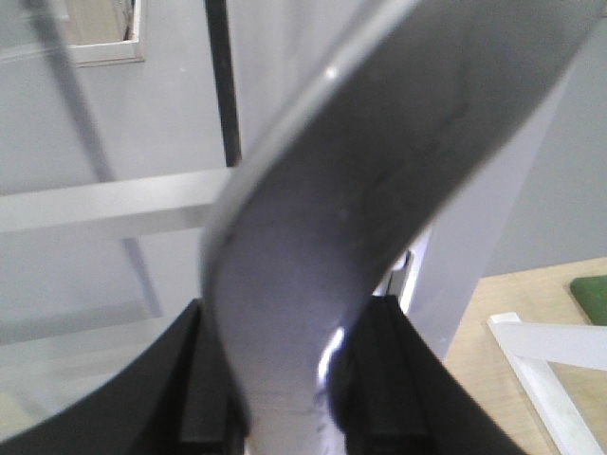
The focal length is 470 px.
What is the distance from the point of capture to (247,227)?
68mm

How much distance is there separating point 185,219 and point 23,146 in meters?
0.069

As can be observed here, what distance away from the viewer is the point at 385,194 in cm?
6.8

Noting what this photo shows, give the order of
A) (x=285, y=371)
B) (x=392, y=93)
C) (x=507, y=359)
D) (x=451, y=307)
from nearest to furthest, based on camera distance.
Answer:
(x=392, y=93) < (x=285, y=371) < (x=451, y=307) < (x=507, y=359)

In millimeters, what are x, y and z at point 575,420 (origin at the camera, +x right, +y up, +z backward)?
(611, -455, -998)

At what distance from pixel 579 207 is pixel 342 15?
1720 millimetres

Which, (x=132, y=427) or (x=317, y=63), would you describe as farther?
(x=317, y=63)

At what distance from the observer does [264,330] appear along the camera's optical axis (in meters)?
0.078

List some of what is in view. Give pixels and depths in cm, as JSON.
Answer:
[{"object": "handle", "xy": [323, 246], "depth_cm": 7.1}]

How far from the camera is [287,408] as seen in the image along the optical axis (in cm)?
9.1

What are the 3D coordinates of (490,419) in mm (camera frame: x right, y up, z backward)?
(33, -35, -78)

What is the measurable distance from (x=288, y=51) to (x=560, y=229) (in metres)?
1.605

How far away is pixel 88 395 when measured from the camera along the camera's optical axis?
77 millimetres

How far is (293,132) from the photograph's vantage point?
0.199 feet

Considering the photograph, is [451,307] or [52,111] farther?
[451,307]

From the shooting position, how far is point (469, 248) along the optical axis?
0.725ft

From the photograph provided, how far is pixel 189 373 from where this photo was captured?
0.091 meters

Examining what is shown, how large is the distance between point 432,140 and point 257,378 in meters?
0.051
